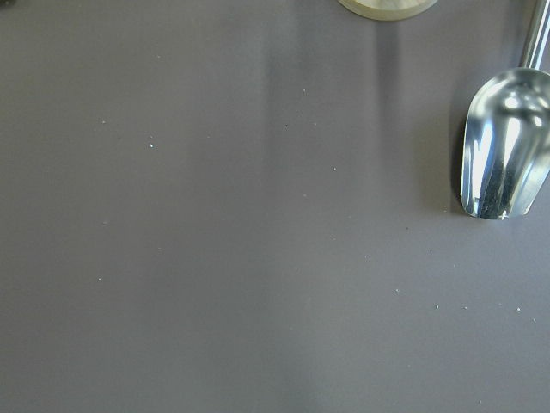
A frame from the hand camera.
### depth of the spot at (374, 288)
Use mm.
About 409 mm from the camera.

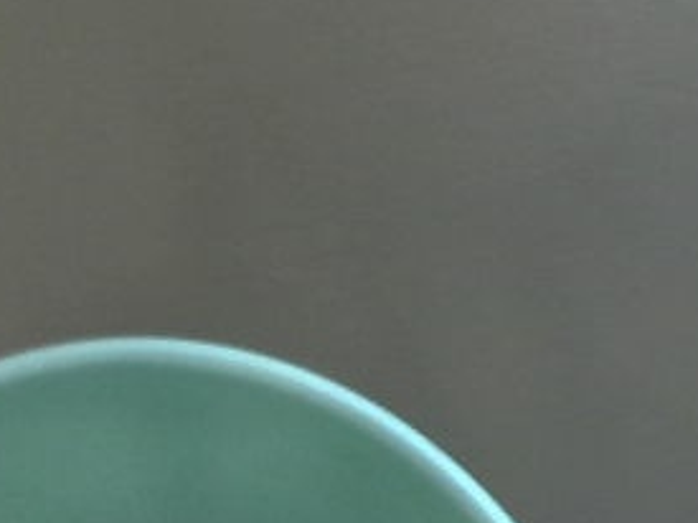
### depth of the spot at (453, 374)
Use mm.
About 232 mm from the camera.

